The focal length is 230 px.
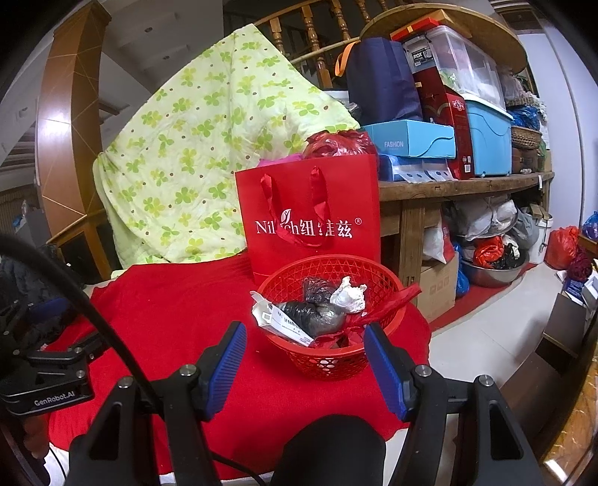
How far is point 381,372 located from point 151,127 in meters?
1.497

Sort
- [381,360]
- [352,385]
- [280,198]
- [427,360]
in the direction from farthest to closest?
[280,198] > [427,360] > [352,385] > [381,360]

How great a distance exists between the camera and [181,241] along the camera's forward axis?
105.2 centimetres

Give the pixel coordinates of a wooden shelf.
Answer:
(464,183)

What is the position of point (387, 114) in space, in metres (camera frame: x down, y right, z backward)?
(-0.491, 0.279, -0.605)

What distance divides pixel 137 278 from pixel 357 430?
3.175ft

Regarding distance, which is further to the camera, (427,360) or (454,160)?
(454,160)

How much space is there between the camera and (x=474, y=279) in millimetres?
1043

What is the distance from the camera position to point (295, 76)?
801mm

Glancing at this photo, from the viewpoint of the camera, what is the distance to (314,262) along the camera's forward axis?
0.464 m

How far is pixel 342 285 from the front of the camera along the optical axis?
13.22 inches

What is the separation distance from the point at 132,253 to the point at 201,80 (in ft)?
3.646

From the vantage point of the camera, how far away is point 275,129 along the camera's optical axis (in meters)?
0.773

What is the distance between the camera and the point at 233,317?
560mm

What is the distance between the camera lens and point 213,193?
1142mm

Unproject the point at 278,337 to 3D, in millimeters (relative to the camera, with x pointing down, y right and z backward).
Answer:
(98, -33, -295)

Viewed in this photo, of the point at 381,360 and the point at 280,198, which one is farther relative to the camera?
the point at 280,198

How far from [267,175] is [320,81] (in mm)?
1215

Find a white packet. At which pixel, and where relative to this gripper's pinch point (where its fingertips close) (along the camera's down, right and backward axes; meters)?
[284, 325], offset (0.047, -0.026, -0.173)
